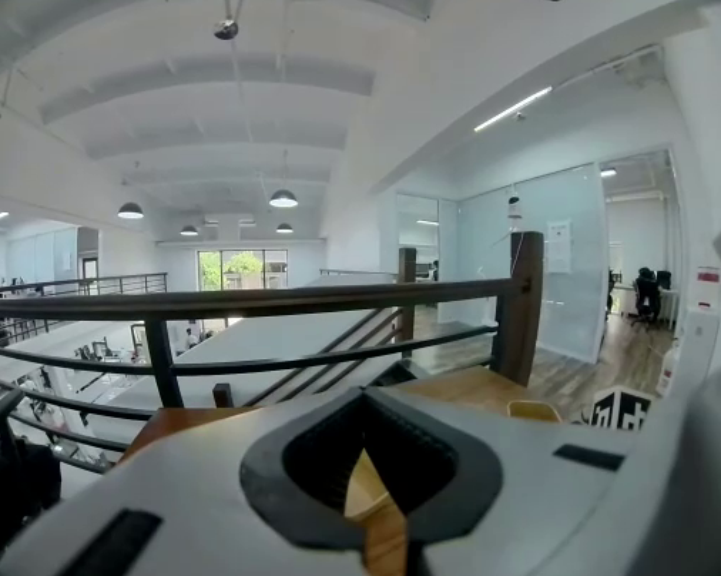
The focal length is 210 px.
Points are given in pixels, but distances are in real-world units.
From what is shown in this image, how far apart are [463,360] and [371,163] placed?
303.7 cm

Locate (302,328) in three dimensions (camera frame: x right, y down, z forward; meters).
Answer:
(-0.605, 0.429, 2.208)

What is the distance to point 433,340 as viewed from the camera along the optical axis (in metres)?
0.811

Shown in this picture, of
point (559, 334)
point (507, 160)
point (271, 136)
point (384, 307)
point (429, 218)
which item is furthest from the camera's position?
point (429, 218)

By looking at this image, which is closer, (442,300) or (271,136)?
(442,300)

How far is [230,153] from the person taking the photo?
12.250ft

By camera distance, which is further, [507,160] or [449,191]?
[449,191]

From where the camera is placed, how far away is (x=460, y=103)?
120.6cm

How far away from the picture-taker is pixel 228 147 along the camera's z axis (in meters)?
3.537

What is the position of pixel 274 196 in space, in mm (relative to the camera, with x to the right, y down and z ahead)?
(-1597, -1695, 3635)

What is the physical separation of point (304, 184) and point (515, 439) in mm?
6286

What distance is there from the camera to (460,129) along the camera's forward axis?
1399 millimetres

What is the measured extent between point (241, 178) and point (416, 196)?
4.146 m

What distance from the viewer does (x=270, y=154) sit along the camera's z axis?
4062 millimetres

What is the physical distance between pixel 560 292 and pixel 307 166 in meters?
5.559

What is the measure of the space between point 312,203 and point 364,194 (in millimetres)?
2732

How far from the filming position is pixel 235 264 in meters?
4.932

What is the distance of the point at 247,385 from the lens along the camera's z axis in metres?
2.101

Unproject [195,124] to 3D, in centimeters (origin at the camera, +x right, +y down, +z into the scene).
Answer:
(-297.6, -291.6, 272.1)

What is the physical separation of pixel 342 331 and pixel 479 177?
343.2 centimetres

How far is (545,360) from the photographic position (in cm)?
217.5

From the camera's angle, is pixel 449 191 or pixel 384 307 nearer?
pixel 384 307

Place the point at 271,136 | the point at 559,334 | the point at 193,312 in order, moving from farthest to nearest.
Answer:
the point at 271,136 > the point at 559,334 > the point at 193,312
